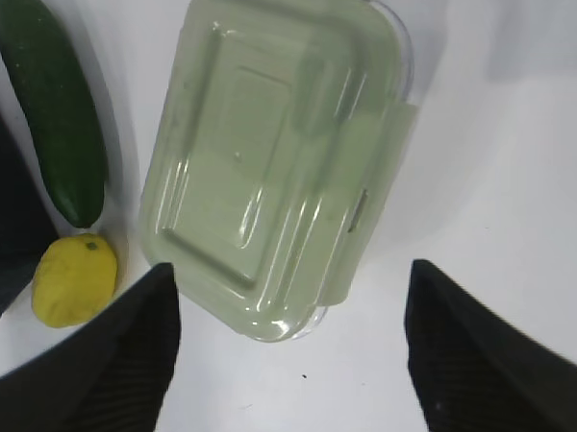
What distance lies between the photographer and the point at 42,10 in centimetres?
30.7

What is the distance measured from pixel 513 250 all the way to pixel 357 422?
0.384 feet

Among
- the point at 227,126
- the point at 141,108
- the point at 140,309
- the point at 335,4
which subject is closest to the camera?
the point at 140,309

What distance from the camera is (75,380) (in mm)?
73

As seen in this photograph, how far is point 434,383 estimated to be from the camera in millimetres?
102

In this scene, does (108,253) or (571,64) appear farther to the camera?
(108,253)

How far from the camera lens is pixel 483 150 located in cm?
19.3

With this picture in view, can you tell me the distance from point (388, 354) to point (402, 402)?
2.3 cm

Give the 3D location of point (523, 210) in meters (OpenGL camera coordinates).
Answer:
(0.094, 0.002, -0.189)

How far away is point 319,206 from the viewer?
171 millimetres

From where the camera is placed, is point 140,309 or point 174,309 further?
point 174,309

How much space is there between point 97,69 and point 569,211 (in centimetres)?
28.6

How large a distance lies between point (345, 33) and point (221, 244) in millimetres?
96

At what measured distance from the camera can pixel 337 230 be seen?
0.564ft

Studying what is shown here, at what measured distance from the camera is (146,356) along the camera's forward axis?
0.325ft

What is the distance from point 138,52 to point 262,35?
0.485 ft

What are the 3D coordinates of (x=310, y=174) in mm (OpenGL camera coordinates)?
(8, 15, -170)

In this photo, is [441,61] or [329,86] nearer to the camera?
[329,86]

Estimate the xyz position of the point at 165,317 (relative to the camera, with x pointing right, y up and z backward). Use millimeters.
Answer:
(-28, -23, -110)

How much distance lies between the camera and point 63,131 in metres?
0.289

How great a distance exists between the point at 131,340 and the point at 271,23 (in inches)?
4.95

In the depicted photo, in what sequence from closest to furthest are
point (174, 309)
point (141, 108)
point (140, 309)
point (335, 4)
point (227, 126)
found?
point (140, 309), point (174, 309), point (335, 4), point (227, 126), point (141, 108)

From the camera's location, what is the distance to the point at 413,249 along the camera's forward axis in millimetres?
215
